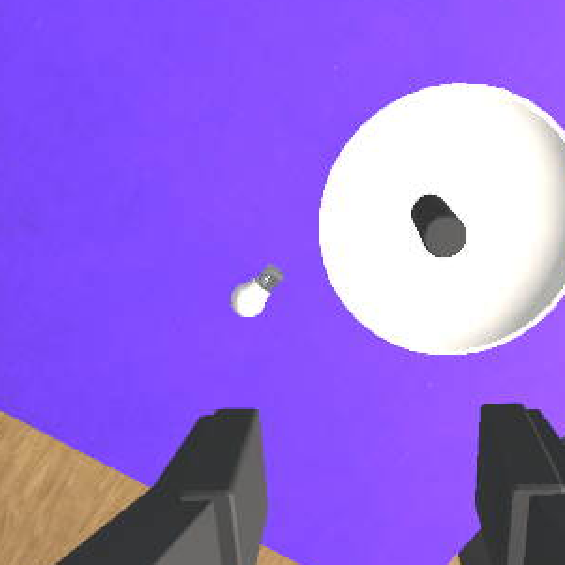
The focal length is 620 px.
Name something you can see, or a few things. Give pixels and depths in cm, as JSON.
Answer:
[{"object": "bowl", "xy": [492, 192], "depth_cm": 39.2}, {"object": "bulb", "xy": [256, 291], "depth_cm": 41.2}, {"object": "cylinder", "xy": [438, 226], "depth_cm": 33.2}]

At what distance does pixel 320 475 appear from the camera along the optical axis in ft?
1.546

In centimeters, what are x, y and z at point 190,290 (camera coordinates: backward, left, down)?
(-43.7, 6.1, 0.6)

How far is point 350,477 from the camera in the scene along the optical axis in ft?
1.540

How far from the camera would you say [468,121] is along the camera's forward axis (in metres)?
0.372

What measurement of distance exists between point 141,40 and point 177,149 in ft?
0.208

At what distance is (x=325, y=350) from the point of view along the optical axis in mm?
440

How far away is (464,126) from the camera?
1.232ft

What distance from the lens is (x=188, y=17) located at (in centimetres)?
38.7

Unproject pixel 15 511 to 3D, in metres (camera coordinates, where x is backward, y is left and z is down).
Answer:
(-1.642, 0.671, 0.586)

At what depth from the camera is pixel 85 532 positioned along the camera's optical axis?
164.4 centimetres

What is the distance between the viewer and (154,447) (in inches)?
18.78
